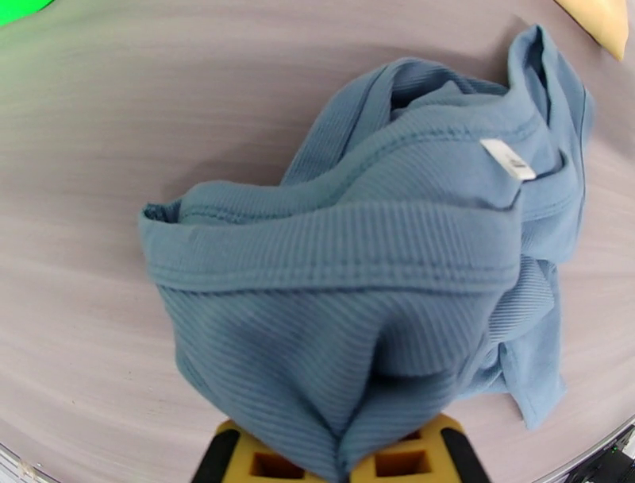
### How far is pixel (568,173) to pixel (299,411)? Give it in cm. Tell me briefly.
~16.1 centimetres

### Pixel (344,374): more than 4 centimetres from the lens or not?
Yes

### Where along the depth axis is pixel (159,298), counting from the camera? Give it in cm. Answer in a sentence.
It's about 14.3 centimetres away.

